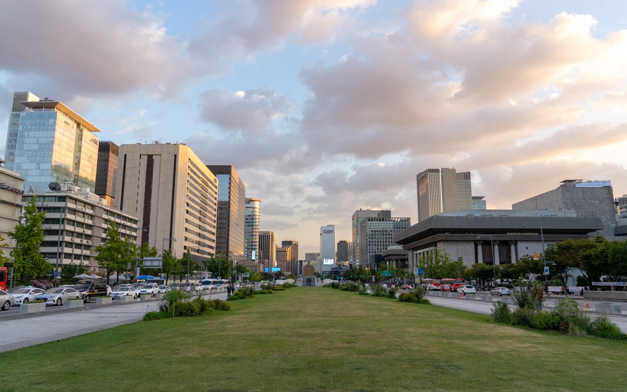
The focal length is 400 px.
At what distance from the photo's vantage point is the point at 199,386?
8.47m

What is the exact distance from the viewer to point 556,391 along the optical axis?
8.29 metres

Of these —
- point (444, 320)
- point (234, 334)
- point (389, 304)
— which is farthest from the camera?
point (389, 304)

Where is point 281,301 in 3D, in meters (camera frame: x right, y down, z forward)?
(-3.42, 11.13, 42.61)

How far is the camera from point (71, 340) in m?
15.2

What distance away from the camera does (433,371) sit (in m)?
9.95

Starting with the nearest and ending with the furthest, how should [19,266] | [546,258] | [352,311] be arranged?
[352,311] < [19,266] < [546,258]

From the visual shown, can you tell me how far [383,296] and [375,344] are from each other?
40737mm

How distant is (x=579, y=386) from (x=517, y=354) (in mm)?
3779

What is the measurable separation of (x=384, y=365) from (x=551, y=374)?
3994 millimetres

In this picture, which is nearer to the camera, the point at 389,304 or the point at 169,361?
the point at 169,361

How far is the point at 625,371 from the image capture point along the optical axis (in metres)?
10.2

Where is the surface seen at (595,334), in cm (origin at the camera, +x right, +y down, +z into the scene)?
(1174, 578, 1674)

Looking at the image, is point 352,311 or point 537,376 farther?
point 352,311

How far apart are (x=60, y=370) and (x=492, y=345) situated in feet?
43.1

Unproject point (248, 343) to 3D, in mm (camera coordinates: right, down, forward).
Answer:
(-2275, 5148, 14042)

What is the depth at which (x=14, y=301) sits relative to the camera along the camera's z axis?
36763 millimetres

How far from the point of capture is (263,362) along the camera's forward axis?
1088 centimetres

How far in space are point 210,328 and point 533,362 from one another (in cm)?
1327

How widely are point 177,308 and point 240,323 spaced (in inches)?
266

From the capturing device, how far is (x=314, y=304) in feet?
120

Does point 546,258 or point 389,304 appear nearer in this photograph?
point 389,304

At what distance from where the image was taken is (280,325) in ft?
63.7
